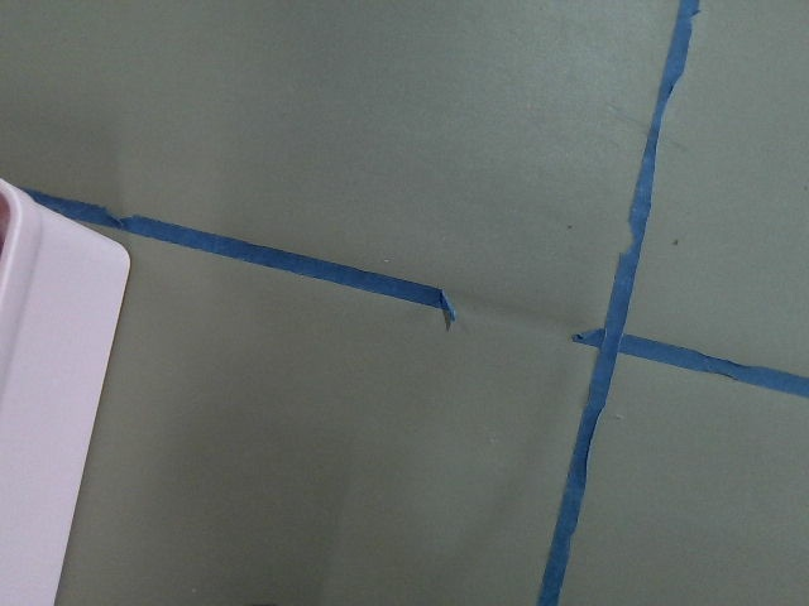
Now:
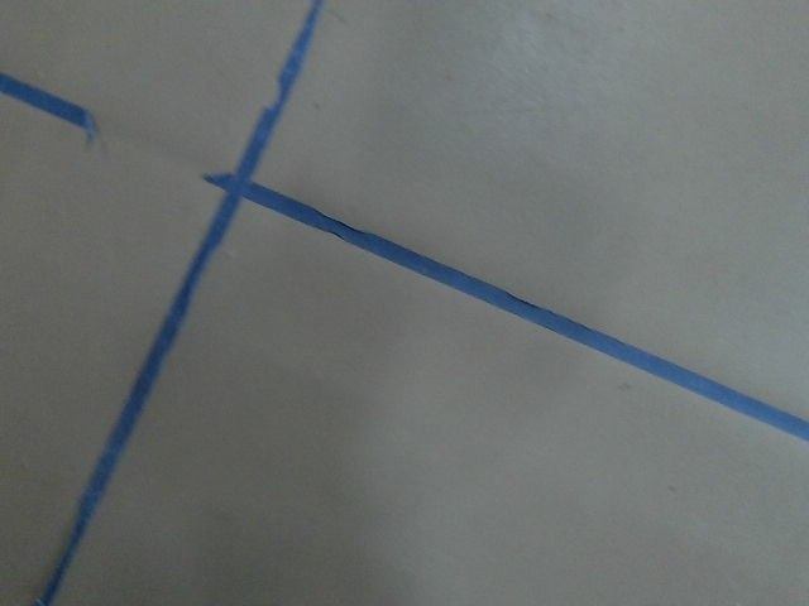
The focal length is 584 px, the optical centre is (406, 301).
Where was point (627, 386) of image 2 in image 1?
out of view
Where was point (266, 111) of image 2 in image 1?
[623, 258]
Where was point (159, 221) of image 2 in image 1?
[536, 393]
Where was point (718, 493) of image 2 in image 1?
out of view
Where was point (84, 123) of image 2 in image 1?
[440, 302]
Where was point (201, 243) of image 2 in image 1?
[585, 409]
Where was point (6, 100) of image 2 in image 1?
[354, 295]
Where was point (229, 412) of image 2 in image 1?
[651, 589]
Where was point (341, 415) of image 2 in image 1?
[773, 572]
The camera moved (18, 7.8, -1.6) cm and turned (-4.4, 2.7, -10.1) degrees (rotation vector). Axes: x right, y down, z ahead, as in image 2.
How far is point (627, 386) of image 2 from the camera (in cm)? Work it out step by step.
Same point in image 1: out of view, so can't triangulate
Depth ≈ 32.9 cm
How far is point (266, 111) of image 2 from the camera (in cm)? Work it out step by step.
Same point in image 1: (623, 258)
Lens distortion: small
With the camera's turn undone = (623, 258) rotated by (4.4, -2.7, 10.1) degrees = (602, 250)
Shift in x = 602 - 266 = 336 px
Pixels from centre = 602 - 406 = 196 px
Depth = (focal length · move right - pixels from centre · move ahead) / shift = (584 · 18 - 196 · (-1.6)) / 336 = (10512 - (-313.6)) / 336 = 10825.6 / 336 = 32.2 cm
